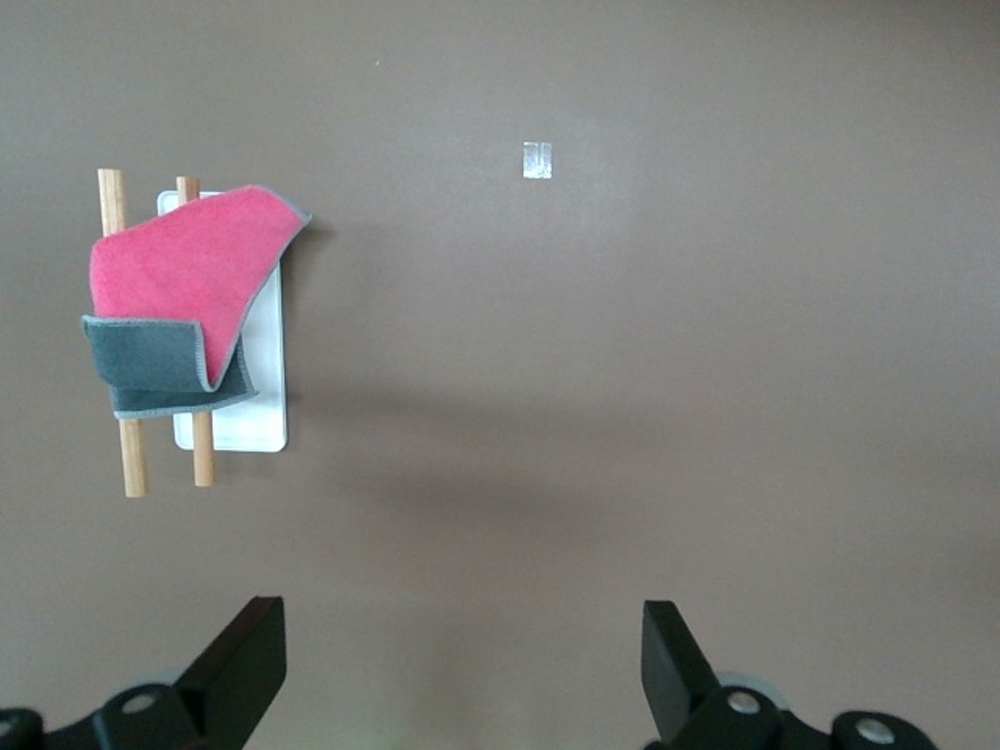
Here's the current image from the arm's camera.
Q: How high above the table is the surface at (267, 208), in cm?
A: 7.5 cm
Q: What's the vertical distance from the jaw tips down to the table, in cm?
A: 41.9 cm
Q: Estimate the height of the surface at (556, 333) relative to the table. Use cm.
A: 0.0 cm
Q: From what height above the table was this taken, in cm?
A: 56.9 cm
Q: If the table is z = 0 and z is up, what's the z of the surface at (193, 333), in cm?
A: 12.8 cm
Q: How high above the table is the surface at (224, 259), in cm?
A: 9.9 cm
